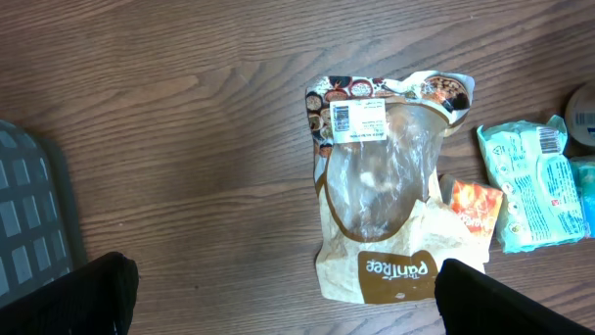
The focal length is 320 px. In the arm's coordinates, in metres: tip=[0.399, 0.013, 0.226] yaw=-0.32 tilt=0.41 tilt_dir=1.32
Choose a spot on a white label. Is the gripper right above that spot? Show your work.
White label: at (358, 115)
Spot straight below the gripper: (289, 181)
Offset right in the picture ~ 0.063 m
Offset up in the picture ~ 0.065 m
Picture right, in the arm's axes = (cos(yaw), sin(yaw)) = (cos(-0.32), sin(-0.32)) = (0.949, -0.315)
Picture up, in the arm's axes = (-sin(yaw), cos(yaw)) = (0.315, 0.949)
Move = offset right * picture right + offset up * picture up = 0.063 * (0.949, -0.315) + 0.065 * (0.315, 0.949) = (0.080, 0.042) m
New position = tip + move = (0.399, 0.013) + (0.080, 0.042) = (0.479, 0.055) m
Length of the move = sqrt(0.080**2 + 0.042**2) = 0.090 m
Lined up (within 0.02 m)? 0.090 >= 0.02, so no
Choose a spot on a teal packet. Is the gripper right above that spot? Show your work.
Teal packet: at (522, 145)
Spot straight below the gripper: (289, 181)
Offset right in the picture ~ 0.220 m
Offset up in the picture ~ 0.038 m
Picture right, in the arm's axes = (cos(yaw), sin(yaw)) = (cos(-0.32), sin(-0.32)) = (0.949, -0.315)
Picture up, in the arm's axes = (-sin(yaw), cos(yaw)) = (0.315, 0.949)
Move = offset right * picture right + offset up * picture up = 0.220 * (0.949, -0.315) + 0.038 * (0.315, 0.949) = (0.221, -0.033) m
New position = tip + move = (0.399, 0.013) + (0.221, -0.033) = (0.620, -0.020) m
Length of the move = sqrt(0.221**2 + (-0.033)**2) = 0.223 m
Lined up (within 0.02 m)? 0.223 >= 0.02, so no
